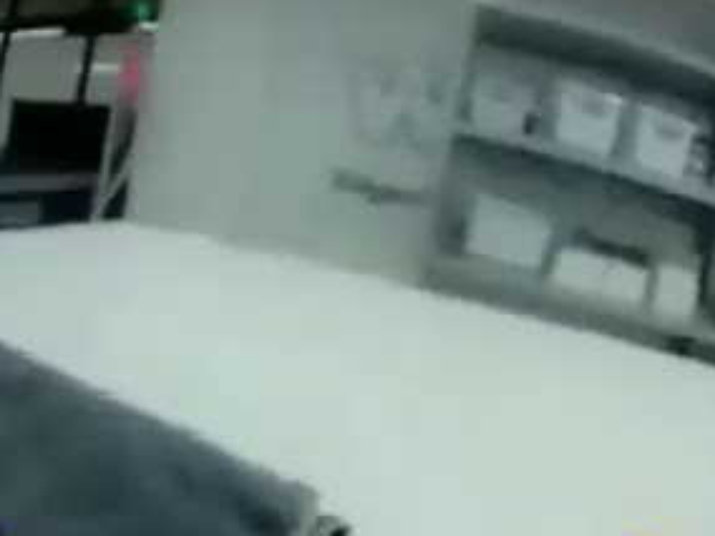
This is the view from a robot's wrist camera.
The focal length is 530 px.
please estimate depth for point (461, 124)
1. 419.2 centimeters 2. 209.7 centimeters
2
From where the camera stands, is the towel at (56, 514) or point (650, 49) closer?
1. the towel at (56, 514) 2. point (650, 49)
1
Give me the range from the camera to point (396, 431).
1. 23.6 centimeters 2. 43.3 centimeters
2
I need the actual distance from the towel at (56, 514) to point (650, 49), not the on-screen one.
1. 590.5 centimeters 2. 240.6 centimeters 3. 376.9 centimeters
2
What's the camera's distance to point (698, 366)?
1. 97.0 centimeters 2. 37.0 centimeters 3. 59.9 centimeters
1
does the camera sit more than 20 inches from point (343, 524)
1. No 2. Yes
1
